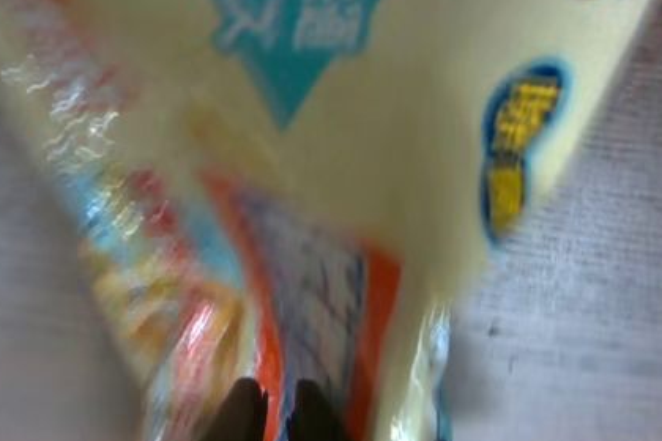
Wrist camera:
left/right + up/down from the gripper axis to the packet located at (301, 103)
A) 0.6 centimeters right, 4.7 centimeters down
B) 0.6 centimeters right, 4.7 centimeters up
B) 0.6 centimeters right, 4.7 centimeters up

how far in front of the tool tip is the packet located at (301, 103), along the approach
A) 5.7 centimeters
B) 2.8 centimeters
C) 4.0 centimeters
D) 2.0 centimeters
C) 4.0 centimeters

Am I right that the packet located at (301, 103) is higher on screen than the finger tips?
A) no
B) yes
B) yes

